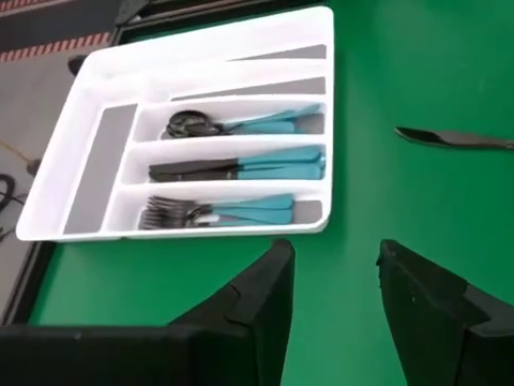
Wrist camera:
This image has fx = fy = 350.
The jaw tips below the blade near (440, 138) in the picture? Yes.
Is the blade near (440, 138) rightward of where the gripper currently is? yes
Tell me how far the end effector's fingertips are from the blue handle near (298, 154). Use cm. The fingertips are 30.6 centimeters from the blue handle near (298, 154).
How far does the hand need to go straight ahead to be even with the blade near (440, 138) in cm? Approx. 28.9 centimeters.
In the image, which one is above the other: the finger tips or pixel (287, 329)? The finger tips appear above pixel (287, 329) in the image.
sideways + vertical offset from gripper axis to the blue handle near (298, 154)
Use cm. The alignment correction needed for the blue handle near (298, 154) in the end effector's frame is 2.4 centimeters to the left and 3.7 centimeters down.
